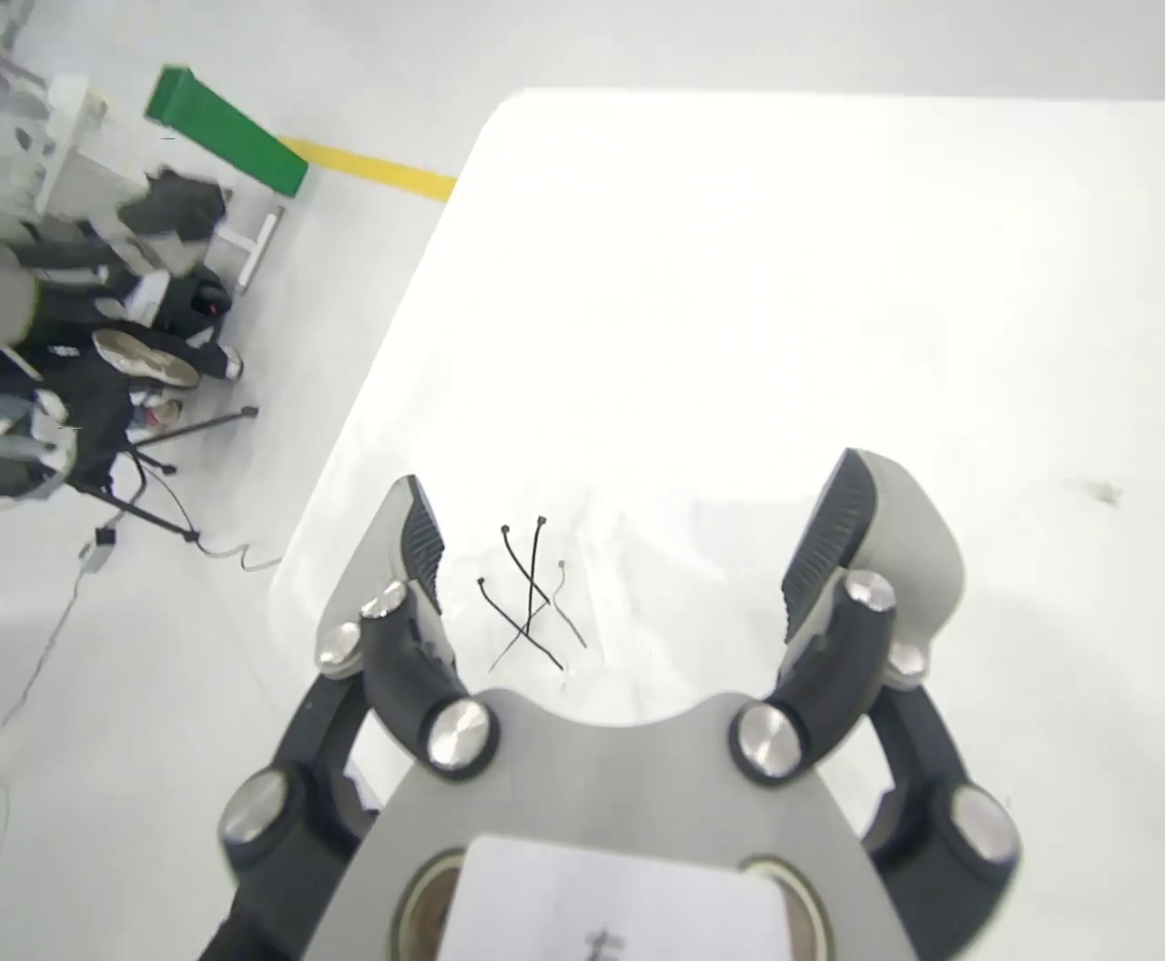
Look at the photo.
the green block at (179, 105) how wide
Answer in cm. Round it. 21 centimetres or so.
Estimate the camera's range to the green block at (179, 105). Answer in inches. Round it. It's about 62 inches away.
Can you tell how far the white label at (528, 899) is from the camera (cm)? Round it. The camera is 4 centimetres from the white label at (528, 899).
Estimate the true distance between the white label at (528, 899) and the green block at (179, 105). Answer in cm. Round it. Close to 269 centimetres.
